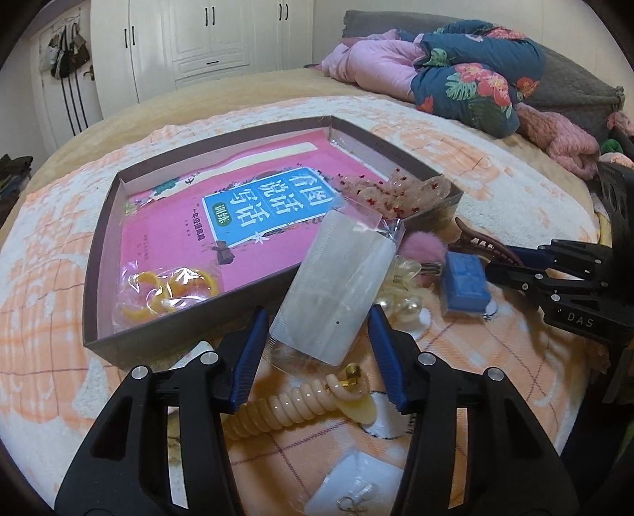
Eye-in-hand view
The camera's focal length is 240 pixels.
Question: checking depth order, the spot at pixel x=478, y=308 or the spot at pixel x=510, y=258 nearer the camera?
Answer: The spot at pixel x=478, y=308.

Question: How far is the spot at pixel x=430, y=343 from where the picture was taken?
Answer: About 130 mm.

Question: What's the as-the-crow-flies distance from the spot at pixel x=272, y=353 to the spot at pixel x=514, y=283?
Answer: About 174 mm.

